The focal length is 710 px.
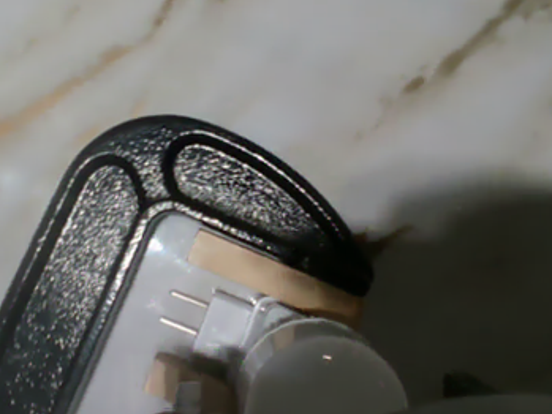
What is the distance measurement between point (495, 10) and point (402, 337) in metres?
0.153

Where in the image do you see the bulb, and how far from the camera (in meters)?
(323, 381), 0.213 meters

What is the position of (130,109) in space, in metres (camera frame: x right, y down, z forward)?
(-0.065, -0.044, 0.319)

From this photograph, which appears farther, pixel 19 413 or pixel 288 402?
pixel 19 413

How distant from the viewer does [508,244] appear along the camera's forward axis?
333 millimetres

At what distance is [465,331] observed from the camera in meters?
0.329

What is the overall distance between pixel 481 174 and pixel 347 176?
6.0 cm

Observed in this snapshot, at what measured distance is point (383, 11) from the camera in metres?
0.333

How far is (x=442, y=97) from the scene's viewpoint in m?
0.333

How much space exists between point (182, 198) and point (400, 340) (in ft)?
0.381

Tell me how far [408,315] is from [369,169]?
67 millimetres

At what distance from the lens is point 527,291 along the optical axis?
0.333 m

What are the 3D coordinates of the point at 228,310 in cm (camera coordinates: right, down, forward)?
(-2.0, 4.5, 30.7)

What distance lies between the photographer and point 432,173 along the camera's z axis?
331mm

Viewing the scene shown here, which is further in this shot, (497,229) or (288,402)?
(497,229)

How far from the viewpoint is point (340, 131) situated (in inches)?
12.91

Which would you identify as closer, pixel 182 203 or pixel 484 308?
pixel 182 203

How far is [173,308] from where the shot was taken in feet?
1.034
